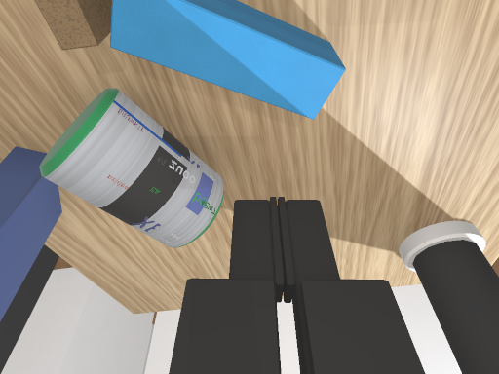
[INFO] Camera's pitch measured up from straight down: 45°
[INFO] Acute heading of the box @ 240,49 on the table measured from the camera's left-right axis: 22°
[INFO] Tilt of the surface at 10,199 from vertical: 0°
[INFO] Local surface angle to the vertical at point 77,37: 90°
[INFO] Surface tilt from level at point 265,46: 0°
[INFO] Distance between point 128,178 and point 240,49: 10 cm
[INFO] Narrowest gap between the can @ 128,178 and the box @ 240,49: 3 cm
